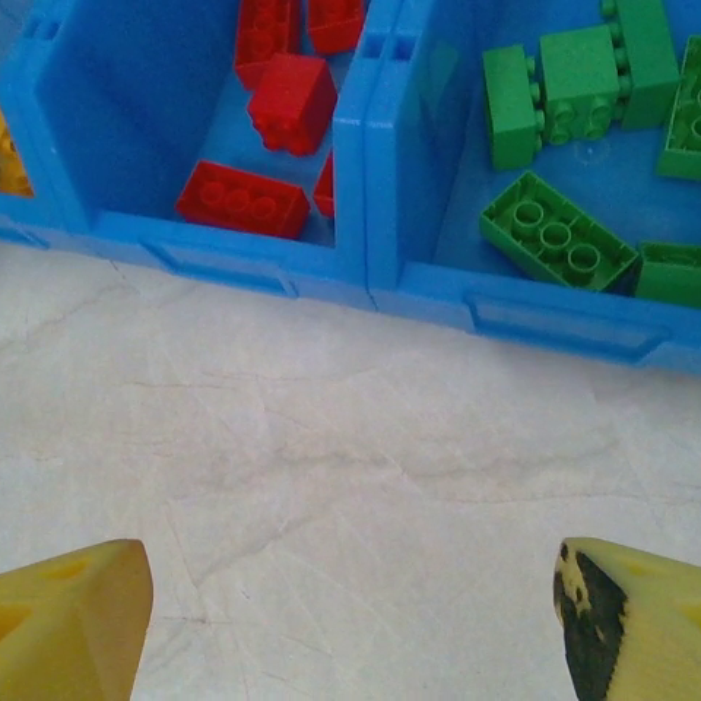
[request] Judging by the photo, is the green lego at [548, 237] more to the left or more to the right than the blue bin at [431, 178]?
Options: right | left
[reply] right
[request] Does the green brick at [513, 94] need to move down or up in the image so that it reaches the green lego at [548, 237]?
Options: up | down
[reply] down
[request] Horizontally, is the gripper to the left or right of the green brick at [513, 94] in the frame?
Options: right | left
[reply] left
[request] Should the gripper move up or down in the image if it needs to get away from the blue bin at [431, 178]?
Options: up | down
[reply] down
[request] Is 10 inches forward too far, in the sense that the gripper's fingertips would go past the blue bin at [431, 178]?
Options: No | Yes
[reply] Yes
